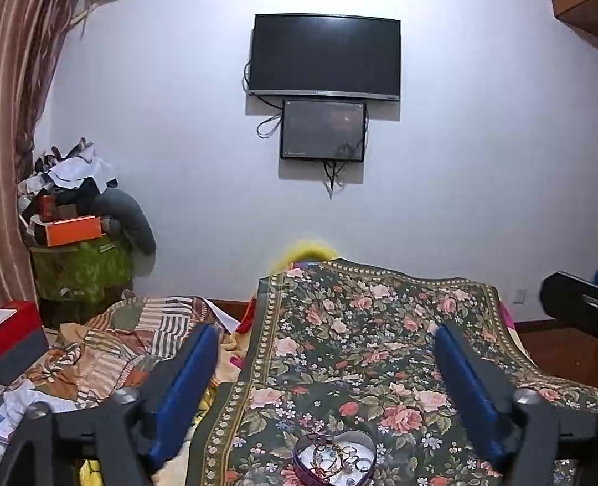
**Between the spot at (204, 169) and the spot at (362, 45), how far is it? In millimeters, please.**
Around 991 mm, point to point.

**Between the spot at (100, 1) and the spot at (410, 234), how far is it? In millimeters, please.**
Around 2362 mm, point to point.

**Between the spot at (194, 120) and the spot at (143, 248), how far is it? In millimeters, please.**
Around 716 mm, point to point.

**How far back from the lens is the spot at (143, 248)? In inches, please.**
66.7 in.

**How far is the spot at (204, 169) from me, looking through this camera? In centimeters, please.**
Looks like 165.0 cm.

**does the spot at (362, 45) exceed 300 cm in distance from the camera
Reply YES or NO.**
NO

